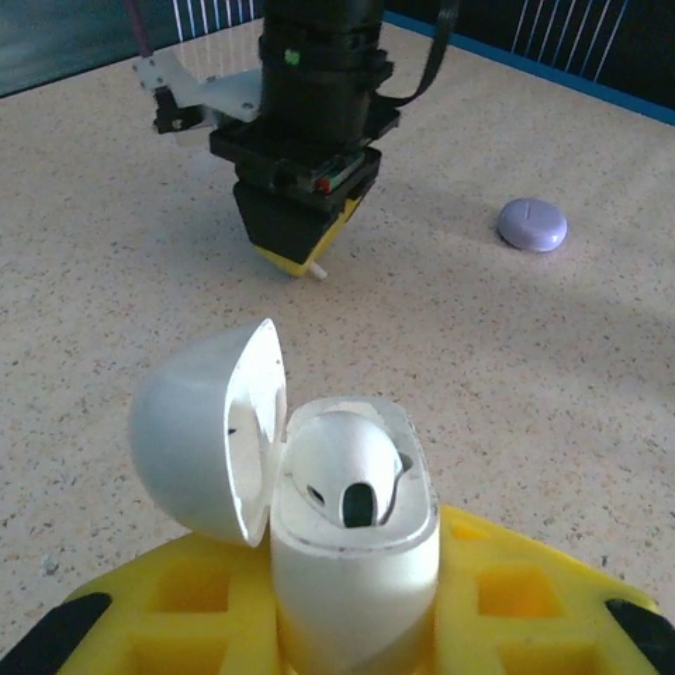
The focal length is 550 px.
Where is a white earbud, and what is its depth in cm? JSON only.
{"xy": [343, 460], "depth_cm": 6.1}
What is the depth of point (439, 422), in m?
0.296
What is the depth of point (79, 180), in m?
0.425
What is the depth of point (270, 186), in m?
0.273
